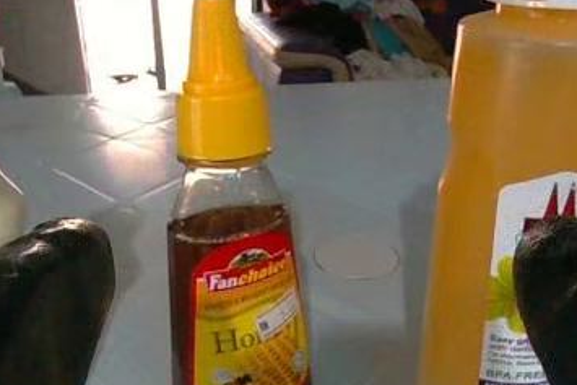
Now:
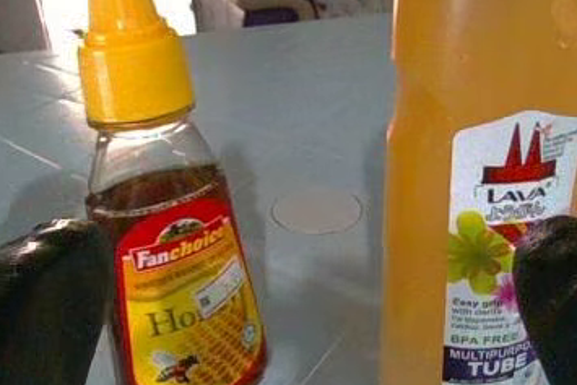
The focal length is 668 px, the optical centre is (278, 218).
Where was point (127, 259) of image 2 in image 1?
[201, 280]
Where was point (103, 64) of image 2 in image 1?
[198, 109]
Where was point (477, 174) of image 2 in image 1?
[518, 224]
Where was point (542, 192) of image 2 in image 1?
hidden
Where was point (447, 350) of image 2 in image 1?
[482, 383]
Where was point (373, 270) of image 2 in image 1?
[408, 315]
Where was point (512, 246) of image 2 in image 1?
hidden
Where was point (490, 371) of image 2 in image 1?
out of view
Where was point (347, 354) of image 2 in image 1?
out of view
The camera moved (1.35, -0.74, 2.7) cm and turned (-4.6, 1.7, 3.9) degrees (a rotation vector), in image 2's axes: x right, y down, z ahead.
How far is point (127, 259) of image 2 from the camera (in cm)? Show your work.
Same point in image 1: (201, 280)
Lens distortion: small
Corrected for the turn = (201, 280) rotated by (4.6, -1.7, -3.9) degrees = (184, 232)
Disparity in x = 184 - 127 = 57 px
Pixels from centre = 184 - 278 = -94 px
Depth = (focal length · move right - pixels from centre · move ahead) / disparity = (668 · 1.35 - (-94) · 2.7) / 57 = (901.8 - (-253.8)) / 57 = 1155.6 / 57 = 20.3 cm
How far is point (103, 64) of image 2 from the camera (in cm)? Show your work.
Same point in image 1: (198, 109)
Lens distortion: small
Corrected for the turn = (198, 109) rotated by (4.6, -1.7, -3.9) degrees = (167, 59)
Disparity in x = 167 - 103 = 64 px
Pixels from centre = 167 - 278 = -111 px
Depth = (focal length · move right - pixels from centre · move ahead) / disparity = (668 · 1.35 - (-111) · 2.7) / 64 = (901.8 - (-299.7)) / 64 = 1201.5 / 64 = 18.8 cm
